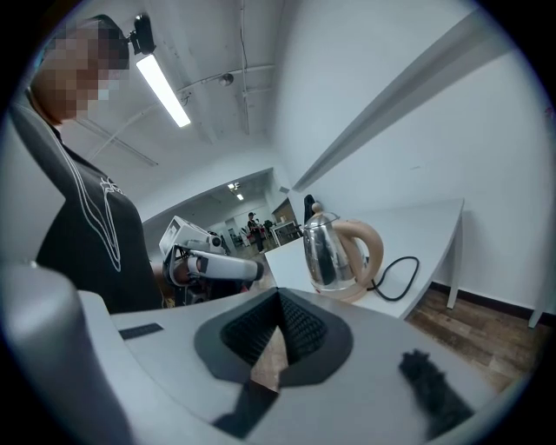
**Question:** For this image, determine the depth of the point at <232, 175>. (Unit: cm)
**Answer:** 238.3

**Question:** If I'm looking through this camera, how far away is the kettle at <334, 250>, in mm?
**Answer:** 235

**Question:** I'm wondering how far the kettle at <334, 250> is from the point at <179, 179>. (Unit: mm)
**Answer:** 3061

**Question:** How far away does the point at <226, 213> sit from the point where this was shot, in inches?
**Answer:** 172.2

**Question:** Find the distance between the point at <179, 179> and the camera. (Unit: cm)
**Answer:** 222.6

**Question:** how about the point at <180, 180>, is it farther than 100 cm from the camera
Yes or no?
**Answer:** yes

